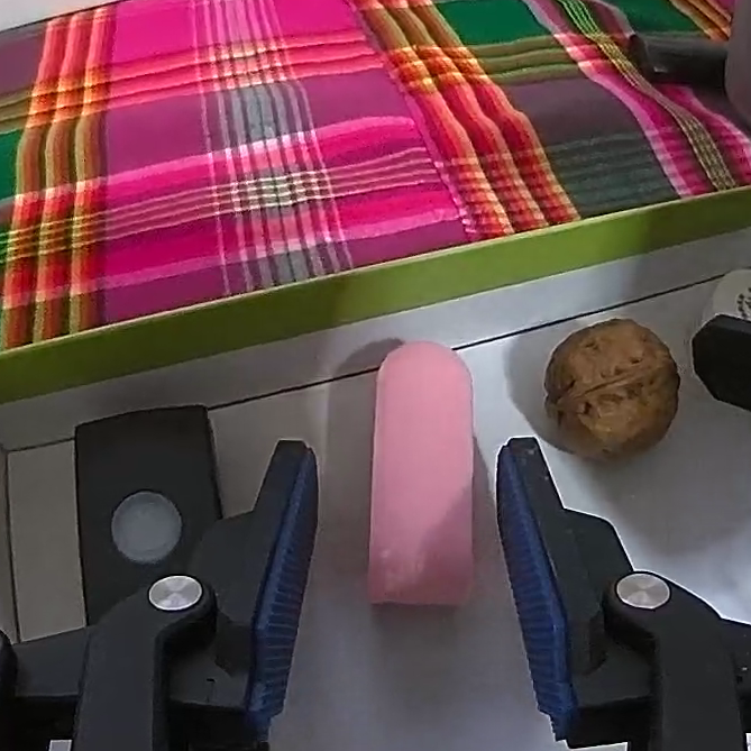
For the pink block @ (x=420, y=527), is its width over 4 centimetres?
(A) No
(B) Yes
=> (A) No
